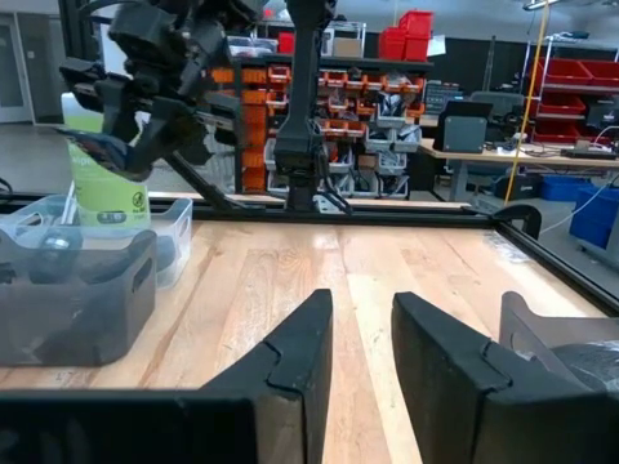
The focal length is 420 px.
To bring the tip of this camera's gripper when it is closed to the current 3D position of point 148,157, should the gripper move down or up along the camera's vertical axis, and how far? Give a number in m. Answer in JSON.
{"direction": "up", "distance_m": 0.088}

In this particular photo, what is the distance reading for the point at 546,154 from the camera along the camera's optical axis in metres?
2.32

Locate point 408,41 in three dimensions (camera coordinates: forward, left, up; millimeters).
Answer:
(2035, -483, 931)

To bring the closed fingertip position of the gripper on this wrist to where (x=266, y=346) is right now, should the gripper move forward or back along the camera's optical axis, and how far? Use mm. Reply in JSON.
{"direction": "back", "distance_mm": 35}

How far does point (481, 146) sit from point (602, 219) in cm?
137.8

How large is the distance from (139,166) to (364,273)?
0.31m

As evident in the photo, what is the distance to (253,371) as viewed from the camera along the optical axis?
2.53 inches

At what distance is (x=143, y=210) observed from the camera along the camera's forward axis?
661mm

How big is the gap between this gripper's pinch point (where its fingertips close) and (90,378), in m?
0.32

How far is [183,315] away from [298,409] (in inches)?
16.12

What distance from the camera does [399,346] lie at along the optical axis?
0.09 m

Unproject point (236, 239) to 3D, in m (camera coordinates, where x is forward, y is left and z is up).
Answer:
(0.656, 0.113, -0.011)

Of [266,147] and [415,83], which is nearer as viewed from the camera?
[415,83]

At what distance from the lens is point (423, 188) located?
332.2 centimetres

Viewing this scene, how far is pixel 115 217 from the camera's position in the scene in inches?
24.61

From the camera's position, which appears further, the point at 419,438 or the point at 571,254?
the point at 571,254

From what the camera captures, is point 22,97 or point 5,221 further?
point 22,97

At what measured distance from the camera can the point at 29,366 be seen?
1.156 feet

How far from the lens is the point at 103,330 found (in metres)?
0.35

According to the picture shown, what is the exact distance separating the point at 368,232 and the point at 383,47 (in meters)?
1.77

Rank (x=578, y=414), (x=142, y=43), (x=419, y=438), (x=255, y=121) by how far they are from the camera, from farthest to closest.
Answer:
1. (x=255, y=121)
2. (x=142, y=43)
3. (x=419, y=438)
4. (x=578, y=414)

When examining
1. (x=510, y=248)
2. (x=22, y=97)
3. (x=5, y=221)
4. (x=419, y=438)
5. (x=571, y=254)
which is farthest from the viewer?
(x=22, y=97)

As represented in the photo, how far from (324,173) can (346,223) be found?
9.8 cm

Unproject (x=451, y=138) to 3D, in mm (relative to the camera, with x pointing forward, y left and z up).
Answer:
(2158, -741, 486)

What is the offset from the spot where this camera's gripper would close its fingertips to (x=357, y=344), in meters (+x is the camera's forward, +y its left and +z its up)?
(0.294, -0.034, -0.090)

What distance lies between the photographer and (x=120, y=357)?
368 mm

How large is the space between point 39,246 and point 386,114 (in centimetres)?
198.4
